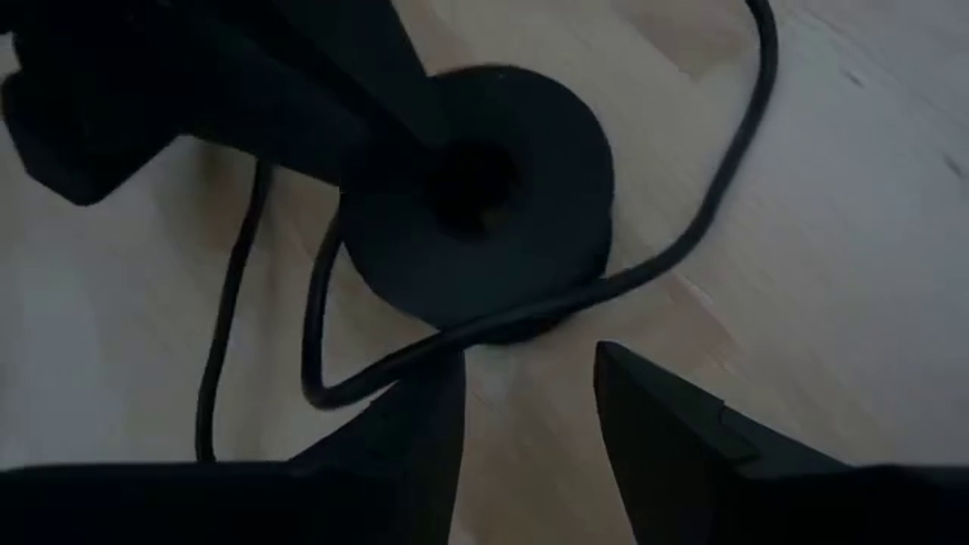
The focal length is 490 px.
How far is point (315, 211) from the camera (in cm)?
17.2
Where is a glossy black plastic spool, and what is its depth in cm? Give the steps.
Position in the image: (479, 241)
Edges: (345, 232), (610, 149)
Apparent size = √((610 − 345)² + (232 − 149)²) = 278 px
Physical size ≈ 7.0 cm
Depth = focal length × physical size / apparent size = 490 × 7.0 / 278 = 12.3 cm
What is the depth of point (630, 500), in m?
0.087
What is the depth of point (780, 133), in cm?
13.8
